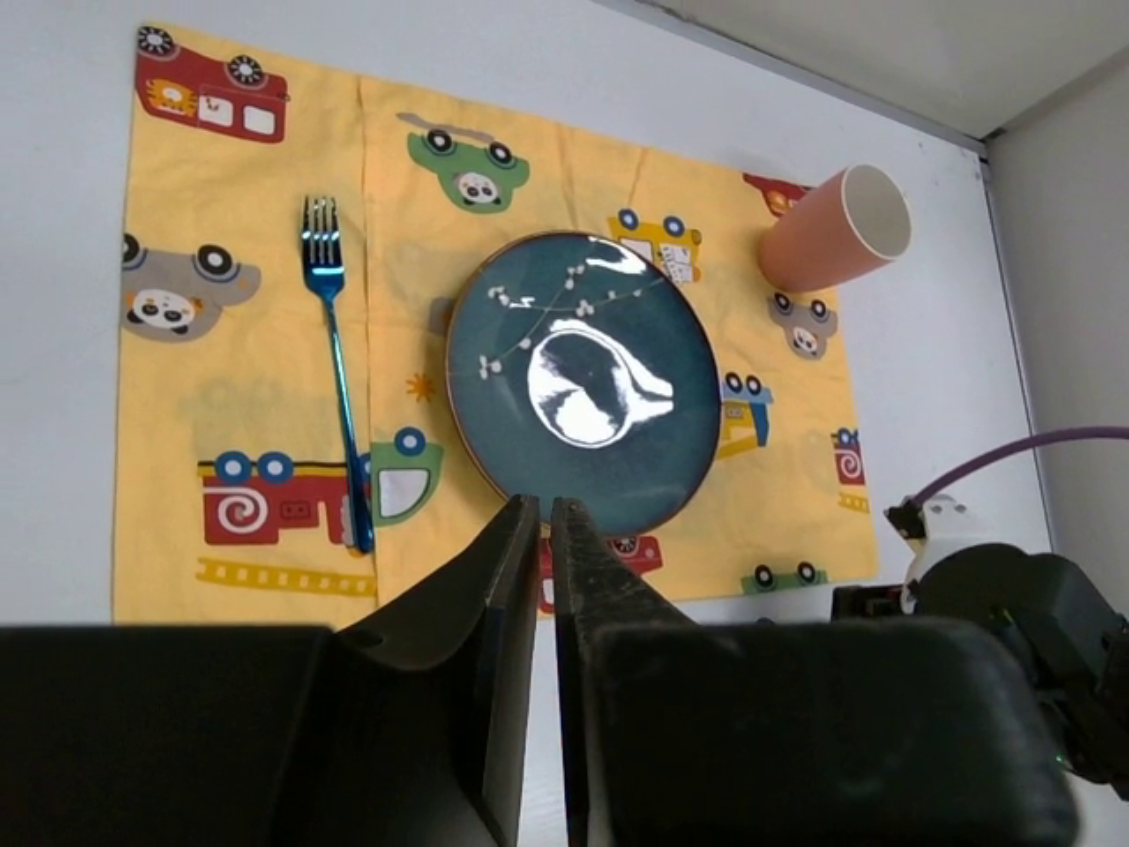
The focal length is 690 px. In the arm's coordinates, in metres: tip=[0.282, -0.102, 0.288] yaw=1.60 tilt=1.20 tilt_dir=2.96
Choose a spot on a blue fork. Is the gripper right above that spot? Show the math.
Blue fork: at (323, 263)
Where the gripper would land: (331, 578)
Offset right in the image ≈ -0.021 m
Offset up in the image ≈ 0.185 m
Image right, in the arm's axes = (cos(yaw), sin(yaw)) = (cos(1.60), sin(1.60)) = (-0.029, 1.000)
Image up, in the arm's axes = (-sin(yaw), cos(yaw)) = (-1.000, -0.029)
Move = offset right · image right + offset up · image up = -0.021 · (-0.029, 1.000) + 0.185 · (-1.000, -0.029) = (-0.184, -0.026) m
Goal = tip + move = (0.282, -0.102) + (-0.184, -0.026) = (0.098, -0.128) m
Length of the move = √((-0.184)² + (-0.026)²) = 0.186 m
Lined up (within 0.02 m)? 0.186 ≥ 0.02, so no
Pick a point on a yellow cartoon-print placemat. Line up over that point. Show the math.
Yellow cartoon-print placemat: at (233, 502)
Where the gripper would land: (331, 578)
Offset right in the image ≈ -0.055 m
Offset up in the image ≈ 0.040 m
Image right, in the arm's axes = (cos(yaw), sin(yaw)) = (cos(1.60), sin(1.60)) = (-0.029, 1.000)
Image up, in the arm's axes = (-sin(yaw), cos(yaw)) = (-1.000, -0.029)
Move = offset right · image right + offset up · image up = -0.055 · (-0.029, 1.000) + 0.040 · (-1.000, -0.029) = (-0.038, -0.056) m
Goal = tip + move = (0.282, -0.102) + (-0.038, -0.056) = (0.244, -0.158) m
Length of the move = √((-0.038)² + (-0.056)²) = 0.068 m
Already lined up (within 0.02 m)? 0.068 ≥ 0.02, so no
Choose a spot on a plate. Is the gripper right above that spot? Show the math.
Plate: at (586, 392)
Where the gripper would land: (331, 578)
Offset right in the image ≈ 0.160 m
Offset up in the image ≈ 0.129 m
Image right, in the arm's axes = (cos(yaw), sin(yaw)) = (cos(1.60), sin(1.60)) = (-0.029, 1.000)
Image up, in the arm's axes = (-sin(yaw), cos(yaw)) = (-1.000, -0.029)
Move = offset right · image right + offset up · image up = 0.160 · (-0.029, 1.000) + 0.129 · (-1.000, -0.029) = (-0.134, 0.156) m
Goal = tip + move = (0.282, -0.102) + (-0.134, 0.156) = (0.148, 0.054) m
Length of the move = √((-0.134)² + 0.156²) = 0.206 m
Lined up (within 0.02 m)? 0.206 ≥ 0.02, so no
